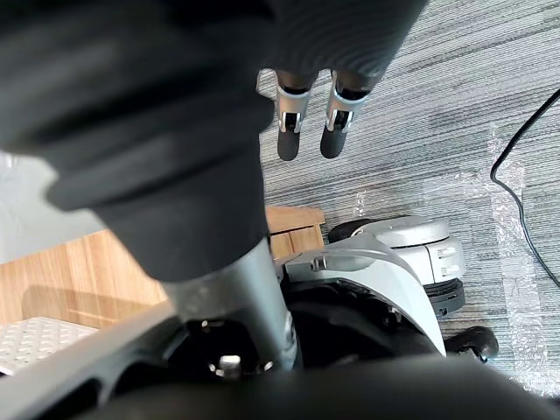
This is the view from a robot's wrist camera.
depth order the spot at pixel (209,51) vs the spot at pixel (411,136) - farther	The spot at pixel (411,136)
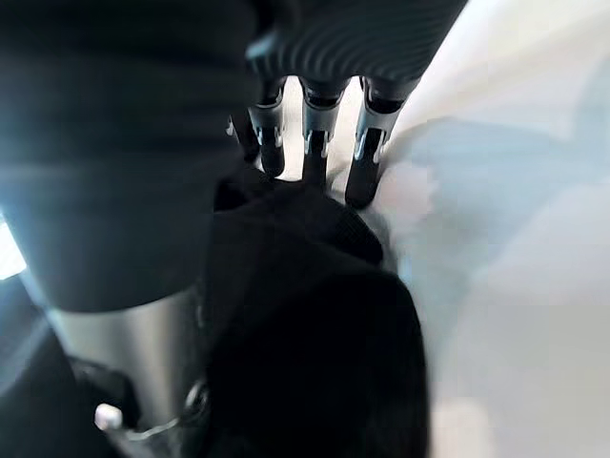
depth order the spot at pixel (478,286) vs the spot at pixel (591,328) - farther	The spot at pixel (478,286)
